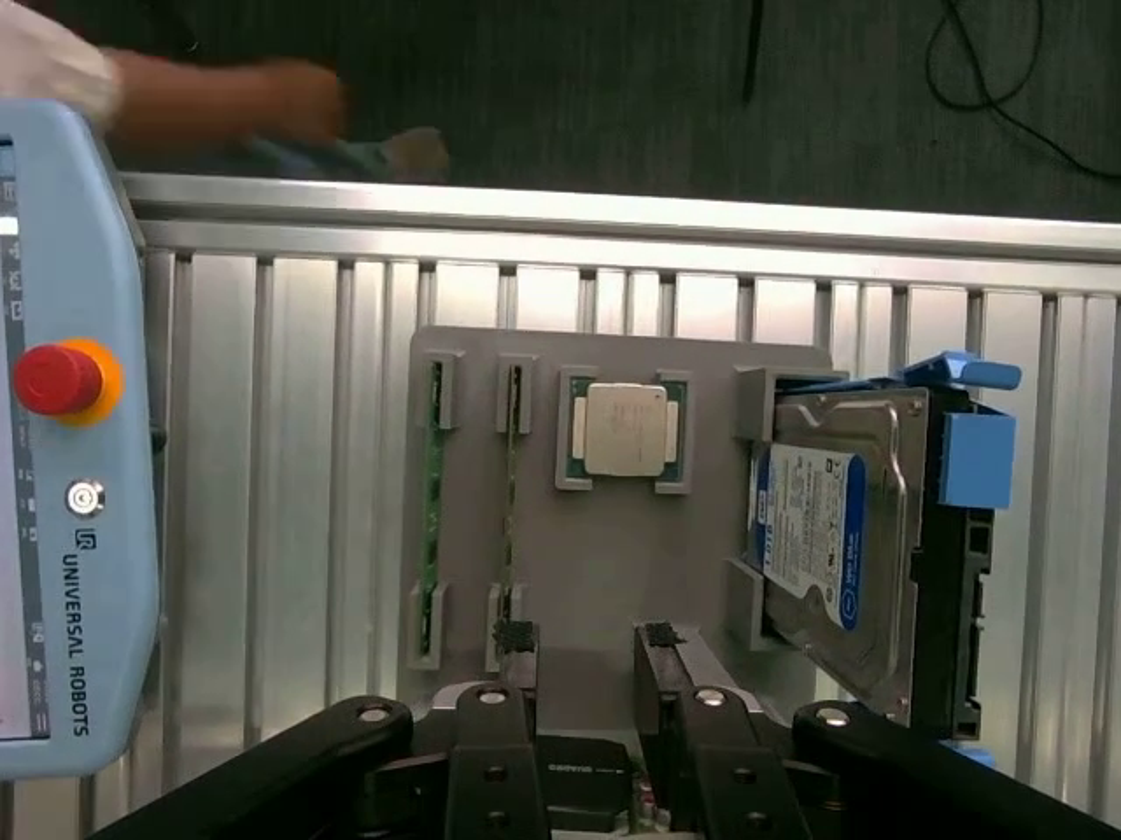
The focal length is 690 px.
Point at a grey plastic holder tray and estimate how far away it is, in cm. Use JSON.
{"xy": [613, 555], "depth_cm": 33.9}
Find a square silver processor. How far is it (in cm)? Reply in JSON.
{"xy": [620, 419], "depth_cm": 32.4}
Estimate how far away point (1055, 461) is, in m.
0.356
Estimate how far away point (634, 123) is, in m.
1.190
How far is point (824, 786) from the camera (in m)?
0.097
